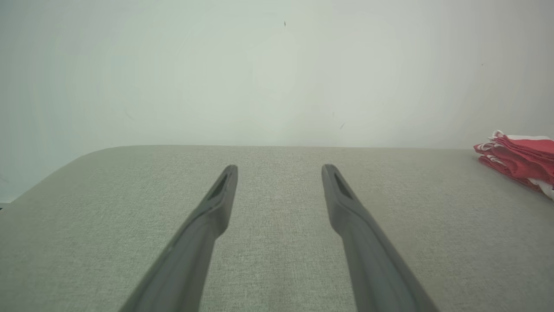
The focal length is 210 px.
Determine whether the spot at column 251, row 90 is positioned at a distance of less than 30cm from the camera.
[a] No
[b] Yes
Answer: a
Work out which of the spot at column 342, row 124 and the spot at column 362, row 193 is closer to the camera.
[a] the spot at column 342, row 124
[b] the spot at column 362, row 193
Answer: b
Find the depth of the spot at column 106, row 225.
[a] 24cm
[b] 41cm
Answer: a
